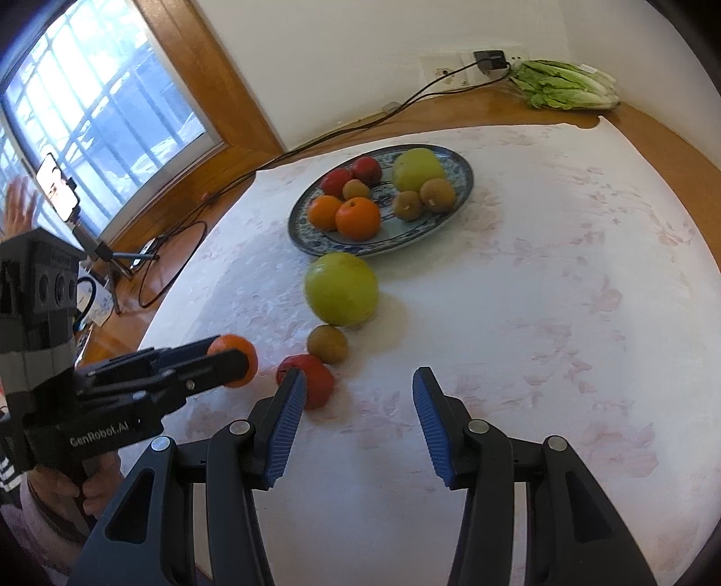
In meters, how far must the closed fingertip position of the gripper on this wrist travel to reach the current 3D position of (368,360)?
0.033

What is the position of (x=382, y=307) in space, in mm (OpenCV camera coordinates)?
(15, 3, 181)

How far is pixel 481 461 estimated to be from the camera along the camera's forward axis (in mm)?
60

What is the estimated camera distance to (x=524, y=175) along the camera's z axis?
0.204 metres

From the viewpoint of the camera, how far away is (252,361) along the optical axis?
15.6 cm

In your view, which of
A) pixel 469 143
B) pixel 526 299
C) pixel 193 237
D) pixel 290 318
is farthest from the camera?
pixel 193 237

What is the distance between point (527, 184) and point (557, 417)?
7.65 inches

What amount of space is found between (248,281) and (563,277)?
26.4 centimetres

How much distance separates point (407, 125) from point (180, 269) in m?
0.432

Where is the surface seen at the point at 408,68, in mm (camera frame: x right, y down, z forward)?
(98, -469, 400)

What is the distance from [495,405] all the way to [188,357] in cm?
18.9

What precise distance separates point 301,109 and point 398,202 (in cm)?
42.3

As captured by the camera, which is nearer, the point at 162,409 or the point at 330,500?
the point at 162,409

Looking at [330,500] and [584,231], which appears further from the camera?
[584,231]

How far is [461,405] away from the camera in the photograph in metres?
0.089

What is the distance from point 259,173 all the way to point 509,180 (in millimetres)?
440

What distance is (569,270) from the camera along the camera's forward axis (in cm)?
13.9

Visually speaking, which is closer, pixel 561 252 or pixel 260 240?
pixel 561 252

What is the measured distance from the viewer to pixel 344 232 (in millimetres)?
210

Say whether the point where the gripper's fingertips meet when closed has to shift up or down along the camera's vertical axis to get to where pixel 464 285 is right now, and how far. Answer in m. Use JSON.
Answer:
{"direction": "up", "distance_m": 0.048}

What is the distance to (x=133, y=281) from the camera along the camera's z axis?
489 millimetres

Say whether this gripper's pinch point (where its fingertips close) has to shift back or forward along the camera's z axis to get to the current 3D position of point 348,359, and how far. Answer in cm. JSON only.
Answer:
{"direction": "forward", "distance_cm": 3.8}

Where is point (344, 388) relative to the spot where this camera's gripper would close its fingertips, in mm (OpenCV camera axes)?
(-10, 13, 27)

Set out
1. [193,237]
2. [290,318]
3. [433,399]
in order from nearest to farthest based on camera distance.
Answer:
1. [433,399]
2. [290,318]
3. [193,237]

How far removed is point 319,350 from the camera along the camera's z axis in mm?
156

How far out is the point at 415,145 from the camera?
0.864 ft

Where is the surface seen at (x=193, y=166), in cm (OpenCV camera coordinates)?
(-41.1, -33.8, 53.3)
